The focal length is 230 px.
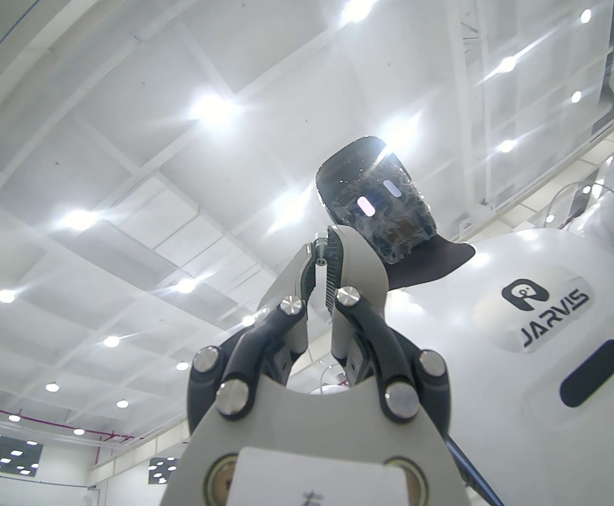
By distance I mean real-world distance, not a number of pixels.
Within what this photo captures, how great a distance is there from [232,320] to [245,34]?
14.871 ft

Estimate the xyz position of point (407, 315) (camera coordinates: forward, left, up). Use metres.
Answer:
(0.280, -0.113, -0.089)

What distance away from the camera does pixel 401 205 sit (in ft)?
1.164

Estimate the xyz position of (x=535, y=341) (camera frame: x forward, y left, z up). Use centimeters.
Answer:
(17.6, -17.7, -8.0)

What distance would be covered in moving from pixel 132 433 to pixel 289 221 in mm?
7334

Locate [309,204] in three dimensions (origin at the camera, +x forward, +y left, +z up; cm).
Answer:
(350.3, 5.8, 58.0)

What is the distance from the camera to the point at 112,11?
2153 millimetres

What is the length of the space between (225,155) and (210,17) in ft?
4.607

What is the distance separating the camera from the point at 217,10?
2133mm

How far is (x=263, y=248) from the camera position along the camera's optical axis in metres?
3.846

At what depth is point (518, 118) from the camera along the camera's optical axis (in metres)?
3.305

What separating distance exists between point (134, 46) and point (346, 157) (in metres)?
3.649

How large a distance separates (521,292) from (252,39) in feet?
10.438

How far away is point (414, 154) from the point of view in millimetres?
3407

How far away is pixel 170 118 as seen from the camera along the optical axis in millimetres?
2736

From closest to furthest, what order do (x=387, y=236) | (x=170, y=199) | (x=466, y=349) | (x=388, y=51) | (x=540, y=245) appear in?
(x=466, y=349)
(x=540, y=245)
(x=387, y=236)
(x=388, y=51)
(x=170, y=199)

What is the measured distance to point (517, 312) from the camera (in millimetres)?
194

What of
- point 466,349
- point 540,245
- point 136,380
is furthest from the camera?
point 136,380

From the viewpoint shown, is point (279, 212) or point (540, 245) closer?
point (540, 245)

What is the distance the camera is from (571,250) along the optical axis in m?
0.224

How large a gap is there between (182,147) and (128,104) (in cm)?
78.9

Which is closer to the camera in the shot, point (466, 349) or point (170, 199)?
point (466, 349)

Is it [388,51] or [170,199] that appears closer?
[388,51]
